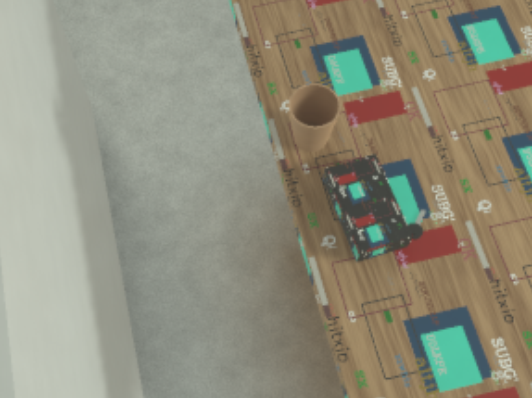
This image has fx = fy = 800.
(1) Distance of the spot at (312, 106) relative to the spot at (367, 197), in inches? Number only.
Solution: 6.4
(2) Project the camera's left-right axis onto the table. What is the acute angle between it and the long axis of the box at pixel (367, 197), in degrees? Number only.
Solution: 71
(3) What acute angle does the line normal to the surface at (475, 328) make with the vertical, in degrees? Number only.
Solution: 0
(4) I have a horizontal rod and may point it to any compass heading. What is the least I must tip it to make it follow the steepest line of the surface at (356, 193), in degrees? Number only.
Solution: 0
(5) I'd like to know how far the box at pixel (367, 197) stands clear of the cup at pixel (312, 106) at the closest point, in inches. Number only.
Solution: 1.7
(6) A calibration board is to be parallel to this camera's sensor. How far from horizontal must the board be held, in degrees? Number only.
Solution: 23
